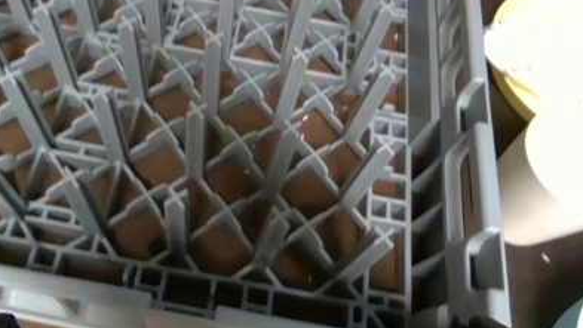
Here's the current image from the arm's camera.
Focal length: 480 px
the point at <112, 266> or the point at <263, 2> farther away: The point at <263, 2>
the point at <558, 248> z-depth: 37 cm
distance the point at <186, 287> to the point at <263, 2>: 25 cm
